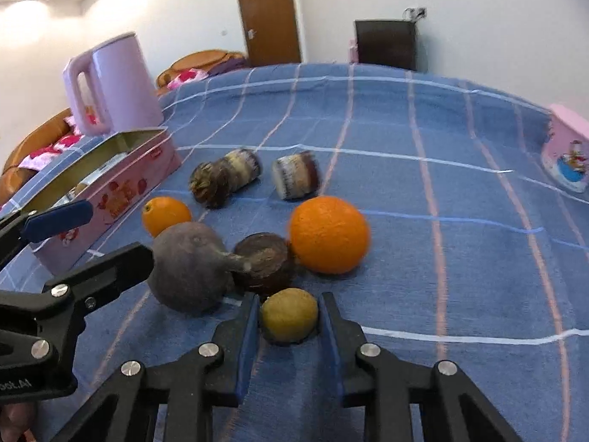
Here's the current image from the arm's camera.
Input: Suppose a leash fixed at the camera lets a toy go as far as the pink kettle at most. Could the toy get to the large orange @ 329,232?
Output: yes
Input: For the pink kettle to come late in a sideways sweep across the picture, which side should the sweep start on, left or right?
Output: right
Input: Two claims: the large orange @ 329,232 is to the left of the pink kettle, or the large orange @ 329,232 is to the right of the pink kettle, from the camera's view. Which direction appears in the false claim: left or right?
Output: left
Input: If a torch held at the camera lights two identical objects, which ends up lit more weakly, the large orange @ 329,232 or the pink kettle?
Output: the pink kettle
